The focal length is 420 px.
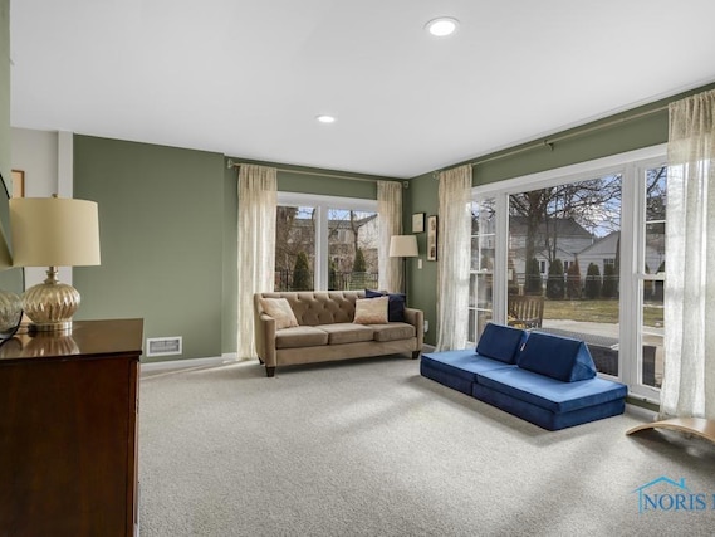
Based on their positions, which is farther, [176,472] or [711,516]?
[176,472]

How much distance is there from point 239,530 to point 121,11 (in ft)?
8.72

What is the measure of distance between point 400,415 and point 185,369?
2.71 meters

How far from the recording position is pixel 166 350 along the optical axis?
4.86 metres

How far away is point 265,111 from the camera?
3693 mm

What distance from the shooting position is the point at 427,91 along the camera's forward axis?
321cm

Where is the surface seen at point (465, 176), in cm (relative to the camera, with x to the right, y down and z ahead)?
(135, -114, 520)

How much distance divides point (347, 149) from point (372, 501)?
3.75 metres

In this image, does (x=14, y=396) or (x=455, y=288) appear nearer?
(x=14, y=396)

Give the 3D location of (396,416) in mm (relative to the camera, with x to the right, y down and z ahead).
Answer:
(315, 1187, 3371)

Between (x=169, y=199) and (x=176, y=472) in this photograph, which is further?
(x=169, y=199)

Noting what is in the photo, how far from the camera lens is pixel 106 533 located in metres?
1.30

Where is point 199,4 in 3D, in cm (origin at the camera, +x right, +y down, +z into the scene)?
(-80, -134, 217)

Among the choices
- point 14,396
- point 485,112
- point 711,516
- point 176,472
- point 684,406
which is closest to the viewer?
point 14,396

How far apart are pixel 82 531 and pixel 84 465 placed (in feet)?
0.65

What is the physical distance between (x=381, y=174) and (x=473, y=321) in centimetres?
253

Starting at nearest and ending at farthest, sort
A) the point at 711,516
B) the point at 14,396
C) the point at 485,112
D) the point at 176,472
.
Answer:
1. the point at 14,396
2. the point at 711,516
3. the point at 176,472
4. the point at 485,112

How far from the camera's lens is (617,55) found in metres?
2.58

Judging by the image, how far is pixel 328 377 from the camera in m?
4.51

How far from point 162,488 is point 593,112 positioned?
4.19m

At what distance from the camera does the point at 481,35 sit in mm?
2408

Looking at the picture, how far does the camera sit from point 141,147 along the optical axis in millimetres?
4728

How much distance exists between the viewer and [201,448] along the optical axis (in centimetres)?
282
